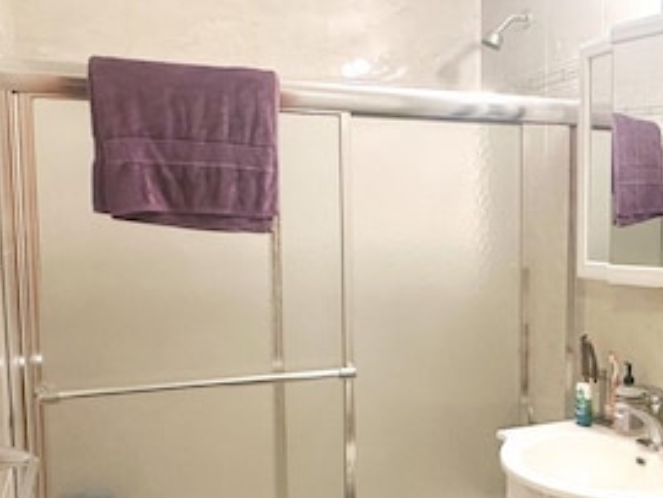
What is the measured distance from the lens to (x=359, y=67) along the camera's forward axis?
9.27 ft

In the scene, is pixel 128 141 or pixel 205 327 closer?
pixel 128 141

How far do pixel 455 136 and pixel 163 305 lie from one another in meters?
1.03

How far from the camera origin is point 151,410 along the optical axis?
7.09 ft

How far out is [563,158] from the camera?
91.1 inches

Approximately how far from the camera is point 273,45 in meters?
2.75

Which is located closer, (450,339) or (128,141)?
(128,141)

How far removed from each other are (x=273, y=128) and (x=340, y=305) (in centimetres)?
61

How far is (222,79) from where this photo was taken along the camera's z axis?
6.28 ft

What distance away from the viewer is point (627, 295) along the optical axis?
1.99 metres

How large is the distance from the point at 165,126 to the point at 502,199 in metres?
1.12

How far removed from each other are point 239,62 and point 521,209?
113 centimetres

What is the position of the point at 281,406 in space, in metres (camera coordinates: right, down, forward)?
(-0.14, 0.49, 2.28)

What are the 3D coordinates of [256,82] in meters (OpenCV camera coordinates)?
(-0.17, -0.42, 1.93)

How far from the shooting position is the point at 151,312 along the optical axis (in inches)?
85.7

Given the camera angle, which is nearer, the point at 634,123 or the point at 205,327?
the point at 634,123

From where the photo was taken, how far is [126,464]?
2143mm

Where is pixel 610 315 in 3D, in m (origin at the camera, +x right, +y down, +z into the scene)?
(0.85, 0.20, 2.07)

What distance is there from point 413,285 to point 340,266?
256 millimetres

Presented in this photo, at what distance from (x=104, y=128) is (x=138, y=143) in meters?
0.08

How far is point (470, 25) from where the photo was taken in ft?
9.50
